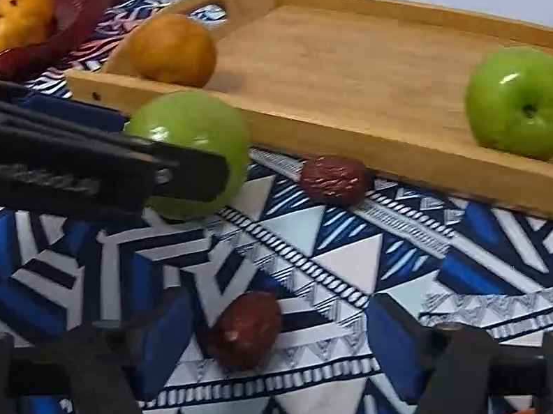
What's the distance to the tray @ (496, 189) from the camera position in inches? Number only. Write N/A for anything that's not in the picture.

8.7

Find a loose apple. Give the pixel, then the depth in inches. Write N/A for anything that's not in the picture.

(202, 119), 8.4 in

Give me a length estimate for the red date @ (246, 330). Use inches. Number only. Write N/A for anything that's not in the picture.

1.2

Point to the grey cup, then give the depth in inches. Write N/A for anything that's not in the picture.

N/A

